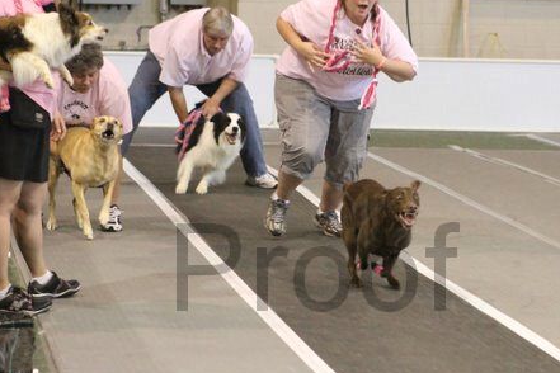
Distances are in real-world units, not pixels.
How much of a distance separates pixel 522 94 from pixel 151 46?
789 cm

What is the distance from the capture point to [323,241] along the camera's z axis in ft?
37.0

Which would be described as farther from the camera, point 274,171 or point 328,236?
point 274,171

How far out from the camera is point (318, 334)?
8397mm

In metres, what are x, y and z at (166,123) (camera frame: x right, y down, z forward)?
(-1.05, -0.58, 19.37)

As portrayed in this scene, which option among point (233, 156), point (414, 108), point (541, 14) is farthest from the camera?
point (541, 14)

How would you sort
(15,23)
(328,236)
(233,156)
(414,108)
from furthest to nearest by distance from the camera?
(414,108), (233,156), (328,236), (15,23)

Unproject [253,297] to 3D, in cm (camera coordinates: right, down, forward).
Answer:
(-12, 49, 930)

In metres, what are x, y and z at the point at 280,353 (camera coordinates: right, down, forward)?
(0.00, 0.63, 7.90)

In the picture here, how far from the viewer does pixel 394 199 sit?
29.6 ft

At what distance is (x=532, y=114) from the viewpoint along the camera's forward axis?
20.8 meters

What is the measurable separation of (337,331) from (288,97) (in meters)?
2.68

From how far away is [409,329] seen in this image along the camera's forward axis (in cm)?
855

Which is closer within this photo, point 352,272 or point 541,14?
point 352,272

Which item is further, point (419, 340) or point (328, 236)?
point (328, 236)

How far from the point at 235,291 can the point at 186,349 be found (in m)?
1.58

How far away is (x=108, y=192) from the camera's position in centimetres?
1140

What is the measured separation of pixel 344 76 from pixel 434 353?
302 cm

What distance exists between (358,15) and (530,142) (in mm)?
9116

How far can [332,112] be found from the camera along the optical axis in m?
11.1

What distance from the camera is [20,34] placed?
753 centimetres

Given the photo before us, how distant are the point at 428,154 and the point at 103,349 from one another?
32.7 ft

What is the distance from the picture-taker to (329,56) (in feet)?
34.4
